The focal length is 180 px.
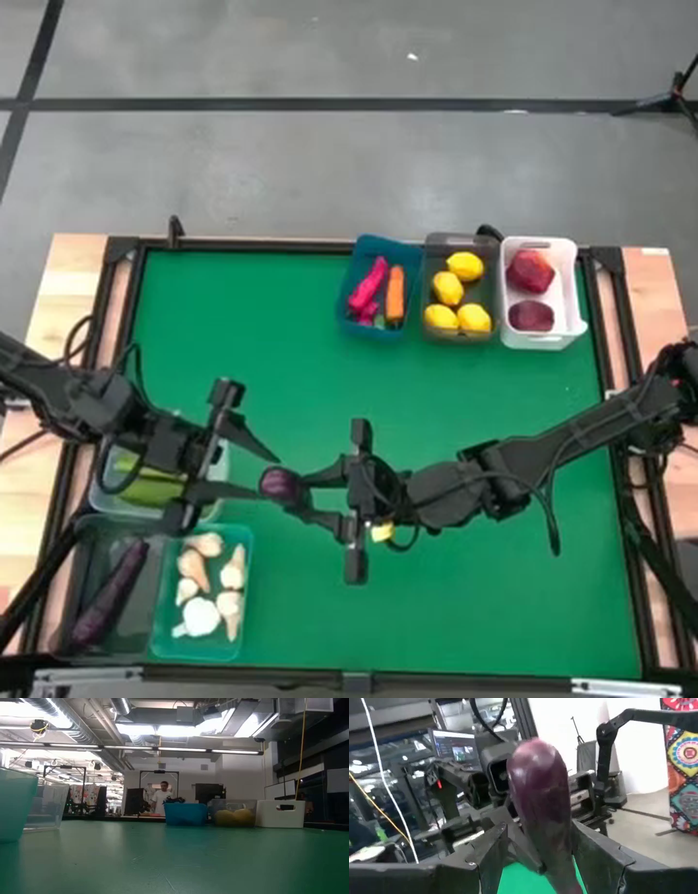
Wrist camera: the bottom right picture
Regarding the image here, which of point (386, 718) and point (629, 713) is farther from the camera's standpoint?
point (386, 718)

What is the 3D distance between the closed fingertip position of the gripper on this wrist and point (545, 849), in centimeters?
2.5

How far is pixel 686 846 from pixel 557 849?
6.757 feet

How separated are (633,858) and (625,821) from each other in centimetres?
257.8

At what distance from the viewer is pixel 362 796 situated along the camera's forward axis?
2.62m

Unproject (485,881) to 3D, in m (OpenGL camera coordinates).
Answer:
(-0.015, -0.032, -0.067)

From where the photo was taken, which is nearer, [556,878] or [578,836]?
[578,836]

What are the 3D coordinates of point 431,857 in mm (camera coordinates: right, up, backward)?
(-1558, -999, -2926)

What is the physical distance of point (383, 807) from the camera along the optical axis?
2.80 metres

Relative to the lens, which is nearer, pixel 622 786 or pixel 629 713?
pixel 629 713

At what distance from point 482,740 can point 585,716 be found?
11.277 feet

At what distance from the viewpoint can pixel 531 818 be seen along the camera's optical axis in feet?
0.38

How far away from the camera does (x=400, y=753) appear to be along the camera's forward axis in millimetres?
2818

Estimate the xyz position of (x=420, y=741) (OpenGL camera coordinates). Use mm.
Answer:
(-1735, 930, -2900)

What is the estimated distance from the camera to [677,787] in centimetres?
164.3

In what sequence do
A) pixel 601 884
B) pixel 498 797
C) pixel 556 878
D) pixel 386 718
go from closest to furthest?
1. pixel 601 884
2. pixel 556 878
3. pixel 498 797
4. pixel 386 718

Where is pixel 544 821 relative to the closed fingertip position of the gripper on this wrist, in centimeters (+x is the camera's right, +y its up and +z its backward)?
(0.3, 0.4, -0.4)

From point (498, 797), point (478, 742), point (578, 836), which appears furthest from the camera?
point (478, 742)

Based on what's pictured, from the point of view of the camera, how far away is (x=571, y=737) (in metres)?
3.37

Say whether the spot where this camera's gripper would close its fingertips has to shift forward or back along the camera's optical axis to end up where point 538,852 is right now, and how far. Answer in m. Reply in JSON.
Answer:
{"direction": "forward", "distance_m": 0.025}

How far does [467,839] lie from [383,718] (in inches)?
121.21

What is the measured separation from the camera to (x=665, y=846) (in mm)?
1656

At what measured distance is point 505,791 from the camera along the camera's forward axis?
0.723 ft

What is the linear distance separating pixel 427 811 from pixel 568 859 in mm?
1052

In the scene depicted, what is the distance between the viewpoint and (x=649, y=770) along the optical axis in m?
2.77

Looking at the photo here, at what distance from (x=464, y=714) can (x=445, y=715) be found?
303 mm

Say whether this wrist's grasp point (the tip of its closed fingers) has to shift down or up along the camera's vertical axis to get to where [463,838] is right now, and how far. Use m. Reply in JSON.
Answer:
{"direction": "down", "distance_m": 0.027}
